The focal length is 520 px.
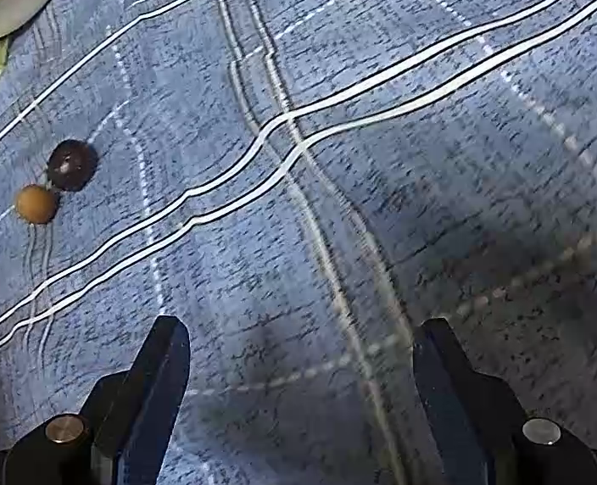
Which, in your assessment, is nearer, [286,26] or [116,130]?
[286,26]

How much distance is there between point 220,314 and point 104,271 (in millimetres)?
72

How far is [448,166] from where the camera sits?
15.0 centimetres

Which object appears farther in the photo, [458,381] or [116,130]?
[116,130]

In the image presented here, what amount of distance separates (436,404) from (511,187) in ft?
0.228

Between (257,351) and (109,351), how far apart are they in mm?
73

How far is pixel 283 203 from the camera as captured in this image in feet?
0.605

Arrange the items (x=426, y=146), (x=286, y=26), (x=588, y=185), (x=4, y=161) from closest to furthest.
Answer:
(x=588, y=185) < (x=426, y=146) < (x=286, y=26) < (x=4, y=161)

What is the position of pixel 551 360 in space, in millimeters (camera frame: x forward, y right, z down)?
(121, 65, 32)

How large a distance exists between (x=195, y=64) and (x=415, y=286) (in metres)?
0.166

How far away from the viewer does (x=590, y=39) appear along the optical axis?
13.7cm

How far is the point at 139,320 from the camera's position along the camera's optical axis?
20.0cm

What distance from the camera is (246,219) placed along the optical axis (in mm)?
191

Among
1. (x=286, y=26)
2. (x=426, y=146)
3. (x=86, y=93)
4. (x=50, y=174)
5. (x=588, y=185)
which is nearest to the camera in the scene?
(x=588, y=185)

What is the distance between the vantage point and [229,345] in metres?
0.175

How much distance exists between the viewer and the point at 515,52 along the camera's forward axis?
15.2 cm

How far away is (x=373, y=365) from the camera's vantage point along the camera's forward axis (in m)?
0.147

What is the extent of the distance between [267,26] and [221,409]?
169 mm

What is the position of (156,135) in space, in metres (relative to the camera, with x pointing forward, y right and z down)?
(0.235, -0.067, -0.050)

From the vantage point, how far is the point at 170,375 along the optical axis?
103 mm

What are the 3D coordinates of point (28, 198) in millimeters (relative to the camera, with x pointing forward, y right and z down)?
(251, -144, -21)

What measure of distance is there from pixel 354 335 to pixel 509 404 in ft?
0.239

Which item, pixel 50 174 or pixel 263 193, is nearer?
pixel 263 193
